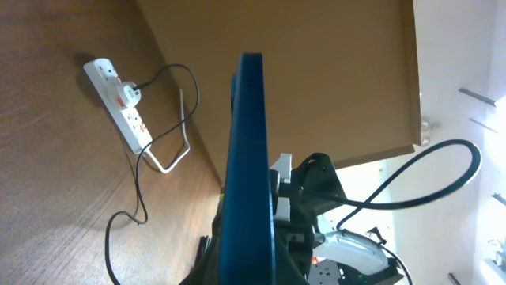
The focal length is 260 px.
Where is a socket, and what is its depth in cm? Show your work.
Position in the image: (99, 68)
Edges: (99, 59), (148, 142)
Apparent size = sqrt((148 - 99)**2 + (142 - 59)**2) = 96 px
Actual size ~ 19.4 cm
Depth = focal length * actual size / apparent size = 260 * 19.4 / 96 = 52.5 cm
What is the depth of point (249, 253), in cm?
6.5
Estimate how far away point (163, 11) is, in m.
0.81
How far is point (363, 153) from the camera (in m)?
0.97
